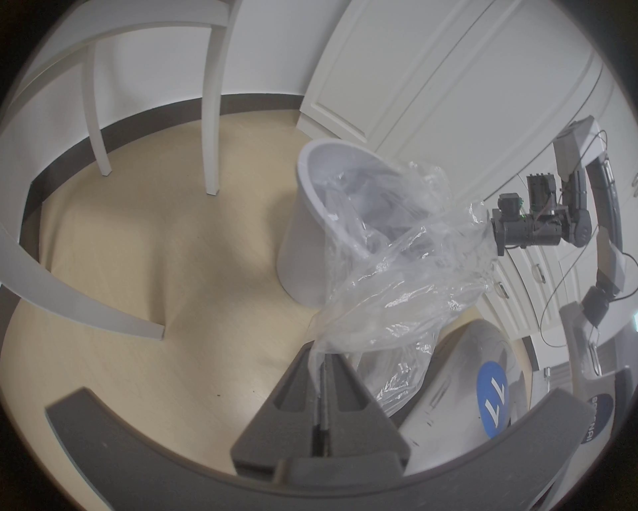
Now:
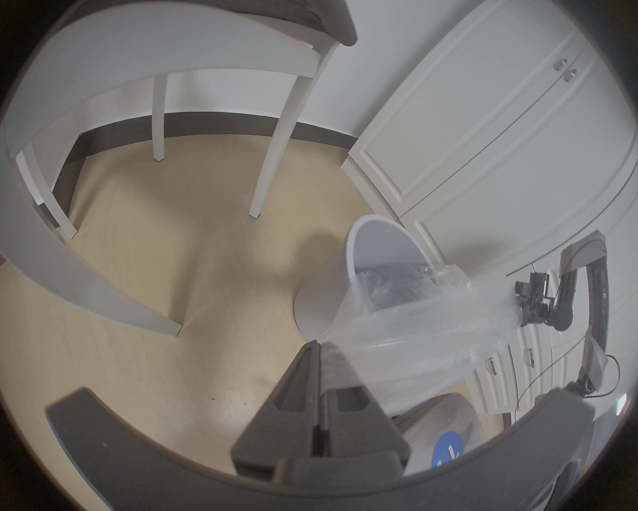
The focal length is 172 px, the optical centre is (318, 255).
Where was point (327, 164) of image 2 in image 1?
[282, 127]
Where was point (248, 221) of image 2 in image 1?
[207, 200]
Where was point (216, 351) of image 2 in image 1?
[206, 342]
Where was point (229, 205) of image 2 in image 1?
[184, 191]
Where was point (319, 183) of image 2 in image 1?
[276, 146]
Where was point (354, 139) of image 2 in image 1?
[302, 96]
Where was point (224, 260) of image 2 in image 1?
[191, 246]
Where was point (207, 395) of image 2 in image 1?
[212, 393]
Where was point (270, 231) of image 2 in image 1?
[233, 203]
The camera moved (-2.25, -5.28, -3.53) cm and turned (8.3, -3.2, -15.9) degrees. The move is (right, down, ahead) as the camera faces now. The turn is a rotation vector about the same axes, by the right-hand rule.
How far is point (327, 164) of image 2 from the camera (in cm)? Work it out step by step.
Match in image 1: (282, 127)
Lens distortion: too large to triangulate
Depth ≈ 78.1 cm
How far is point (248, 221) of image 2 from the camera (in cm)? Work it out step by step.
Match in image 1: (207, 200)
Lens distortion: too large to triangulate
Depth ≈ 42.9 cm
